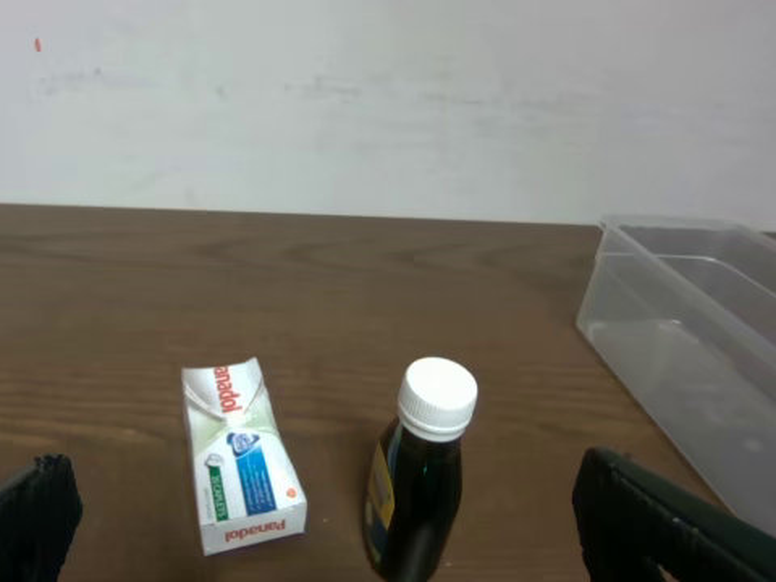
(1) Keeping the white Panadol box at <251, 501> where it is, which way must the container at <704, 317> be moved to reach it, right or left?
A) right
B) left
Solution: B) left
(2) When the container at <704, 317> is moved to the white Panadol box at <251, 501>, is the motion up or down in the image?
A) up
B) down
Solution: B) down
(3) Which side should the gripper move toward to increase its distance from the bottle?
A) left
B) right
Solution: A) left
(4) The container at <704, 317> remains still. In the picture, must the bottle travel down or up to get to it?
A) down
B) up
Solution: B) up
